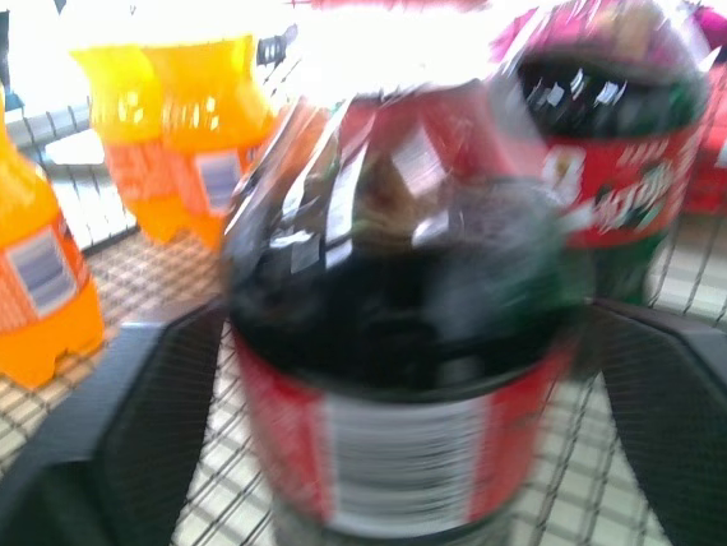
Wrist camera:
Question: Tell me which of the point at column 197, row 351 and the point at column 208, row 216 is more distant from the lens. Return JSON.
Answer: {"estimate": "point at column 208, row 216"}

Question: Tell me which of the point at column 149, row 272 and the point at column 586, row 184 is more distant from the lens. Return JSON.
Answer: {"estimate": "point at column 149, row 272"}

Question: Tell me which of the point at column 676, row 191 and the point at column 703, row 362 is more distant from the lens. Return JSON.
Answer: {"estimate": "point at column 676, row 191"}

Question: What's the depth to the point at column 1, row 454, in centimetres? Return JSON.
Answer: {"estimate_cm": 19.5}

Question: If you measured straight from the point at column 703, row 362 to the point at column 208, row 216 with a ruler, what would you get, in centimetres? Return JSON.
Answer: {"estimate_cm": 24.3}

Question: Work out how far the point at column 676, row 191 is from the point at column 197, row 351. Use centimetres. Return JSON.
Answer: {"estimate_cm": 15.7}

